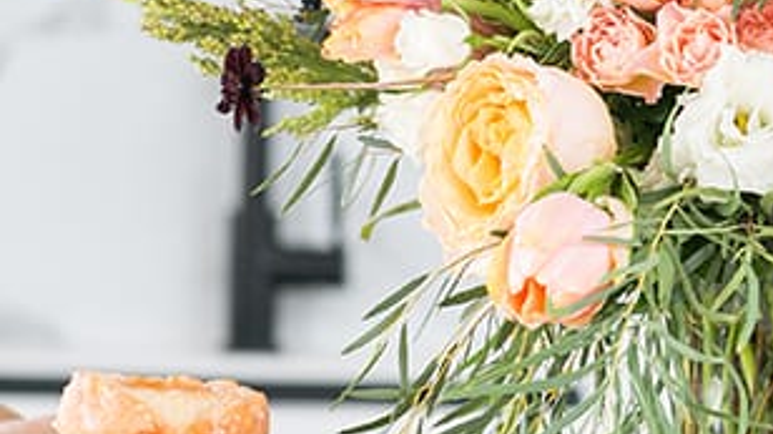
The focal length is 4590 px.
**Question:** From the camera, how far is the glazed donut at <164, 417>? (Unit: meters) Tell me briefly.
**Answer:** The depth is 1.93 m.

